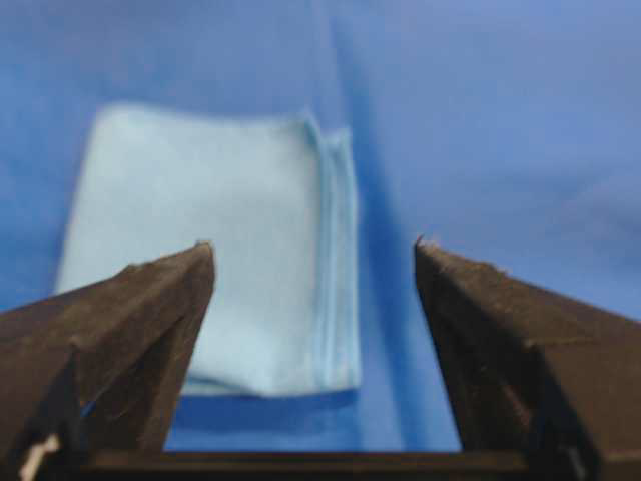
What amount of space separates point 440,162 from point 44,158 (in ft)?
0.75

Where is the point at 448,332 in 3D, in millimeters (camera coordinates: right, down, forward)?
(31, 21, 141)

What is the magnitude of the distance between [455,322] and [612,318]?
0.03 metres

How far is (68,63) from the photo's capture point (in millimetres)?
399

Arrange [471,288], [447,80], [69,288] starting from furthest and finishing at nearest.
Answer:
[447,80] → [69,288] → [471,288]

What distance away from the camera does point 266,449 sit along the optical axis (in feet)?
0.98

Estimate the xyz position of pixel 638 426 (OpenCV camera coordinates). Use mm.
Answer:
(40, 23, 77)

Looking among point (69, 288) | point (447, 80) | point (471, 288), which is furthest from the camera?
point (447, 80)

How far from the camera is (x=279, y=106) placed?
15.17 inches

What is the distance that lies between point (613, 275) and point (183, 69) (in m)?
0.28

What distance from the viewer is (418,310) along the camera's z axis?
1.071 feet

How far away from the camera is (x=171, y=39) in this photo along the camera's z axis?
1.342 feet

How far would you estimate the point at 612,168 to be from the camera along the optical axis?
36.8cm

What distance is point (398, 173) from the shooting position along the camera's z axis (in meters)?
0.36

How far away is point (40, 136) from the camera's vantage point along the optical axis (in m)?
0.37

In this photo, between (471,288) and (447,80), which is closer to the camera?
(471,288)

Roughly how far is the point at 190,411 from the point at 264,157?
0.15 m

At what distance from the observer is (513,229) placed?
0.35 m

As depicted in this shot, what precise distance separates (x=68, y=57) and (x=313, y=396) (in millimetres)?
262

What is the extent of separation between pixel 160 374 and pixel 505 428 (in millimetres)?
70

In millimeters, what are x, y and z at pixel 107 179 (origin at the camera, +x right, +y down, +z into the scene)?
(-114, -32, 359)

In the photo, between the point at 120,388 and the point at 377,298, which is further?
the point at 377,298

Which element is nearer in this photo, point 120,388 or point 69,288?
point 120,388
